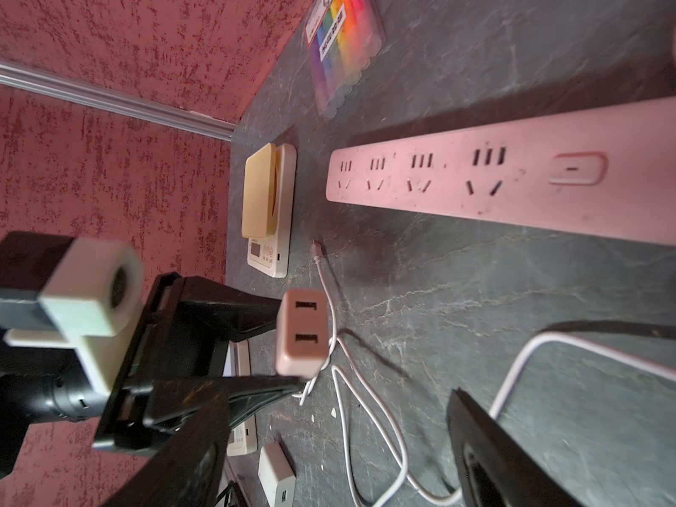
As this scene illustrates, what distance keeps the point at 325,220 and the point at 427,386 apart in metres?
0.189

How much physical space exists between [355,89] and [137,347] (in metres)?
0.275

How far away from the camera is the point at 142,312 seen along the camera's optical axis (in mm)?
186

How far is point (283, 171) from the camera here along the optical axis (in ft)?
1.267

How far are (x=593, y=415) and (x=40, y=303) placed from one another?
228mm

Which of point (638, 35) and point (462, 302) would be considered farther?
point (462, 302)

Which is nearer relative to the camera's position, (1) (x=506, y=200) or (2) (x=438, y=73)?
(1) (x=506, y=200)

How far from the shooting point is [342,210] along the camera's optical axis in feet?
0.973

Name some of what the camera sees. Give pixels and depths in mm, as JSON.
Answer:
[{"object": "pale pink charger cube", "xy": [301, 331], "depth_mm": 155}, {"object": "pink power strip", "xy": [504, 185], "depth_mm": 135}, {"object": "electronic scale", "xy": [270, 206], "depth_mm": 387}]

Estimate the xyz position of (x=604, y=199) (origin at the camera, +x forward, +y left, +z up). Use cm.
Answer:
(10.5, -9.8, 1.8)

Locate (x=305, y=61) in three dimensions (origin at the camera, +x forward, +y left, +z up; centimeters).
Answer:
(38.5, 4.5, 24.5)

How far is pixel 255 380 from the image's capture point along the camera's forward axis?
0.164 m

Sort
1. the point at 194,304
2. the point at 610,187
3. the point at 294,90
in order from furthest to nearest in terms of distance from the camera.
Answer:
the point at 294,90 > the point at 194,304 > the point at 610,187

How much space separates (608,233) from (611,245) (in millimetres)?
28

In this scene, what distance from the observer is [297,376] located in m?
0.164

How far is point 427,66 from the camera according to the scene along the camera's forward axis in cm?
21.0

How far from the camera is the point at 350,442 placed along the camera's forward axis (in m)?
0.269

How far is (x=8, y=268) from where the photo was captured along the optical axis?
0.345 ft
